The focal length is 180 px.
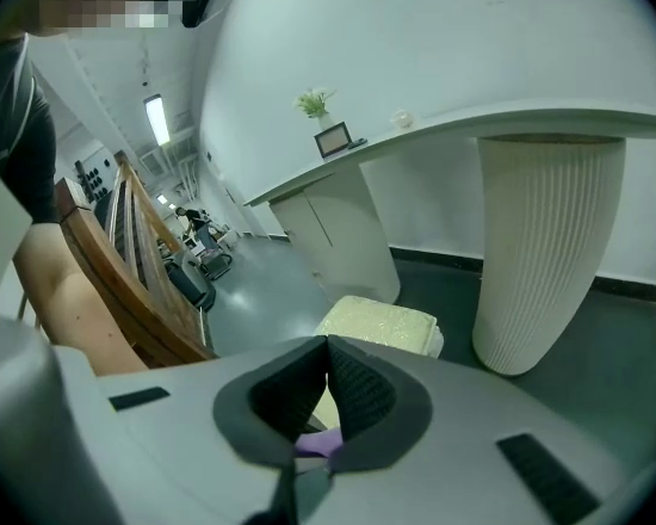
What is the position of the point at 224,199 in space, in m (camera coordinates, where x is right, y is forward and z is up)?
(-2.189, 3.368, 1.302)

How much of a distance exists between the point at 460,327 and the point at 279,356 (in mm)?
848

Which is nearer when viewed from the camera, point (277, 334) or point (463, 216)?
point (463, 216)

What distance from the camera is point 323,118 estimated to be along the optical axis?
65.0cm

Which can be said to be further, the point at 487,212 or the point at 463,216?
the point at 463,216

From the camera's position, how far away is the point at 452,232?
2.506 feet

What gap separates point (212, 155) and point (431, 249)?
324.6 cm

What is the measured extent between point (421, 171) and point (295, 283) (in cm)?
128.9

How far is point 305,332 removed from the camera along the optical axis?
3.629ft

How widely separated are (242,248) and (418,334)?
3439mm

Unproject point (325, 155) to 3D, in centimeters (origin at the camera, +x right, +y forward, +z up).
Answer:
(-1.4, 72.0, 47.3)

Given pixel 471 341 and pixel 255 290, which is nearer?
pixel 471 341

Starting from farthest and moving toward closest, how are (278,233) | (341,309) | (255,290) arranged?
(278,233), (255,290), (341,309)

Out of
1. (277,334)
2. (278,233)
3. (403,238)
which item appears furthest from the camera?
(278,233)

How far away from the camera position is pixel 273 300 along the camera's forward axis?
1.530 m

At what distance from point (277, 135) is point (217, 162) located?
6.469 feet

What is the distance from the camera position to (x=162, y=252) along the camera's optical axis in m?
2.076

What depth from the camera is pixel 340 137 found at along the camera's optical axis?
2.179 feet

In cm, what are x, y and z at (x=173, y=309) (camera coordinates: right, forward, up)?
(-114.2, 108.4, -36.6)

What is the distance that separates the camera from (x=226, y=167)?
7.349 ft

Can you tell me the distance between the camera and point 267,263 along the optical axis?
2.194m

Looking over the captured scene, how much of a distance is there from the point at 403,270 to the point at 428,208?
41.0 centimetres

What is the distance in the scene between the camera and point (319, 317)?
3.808ft
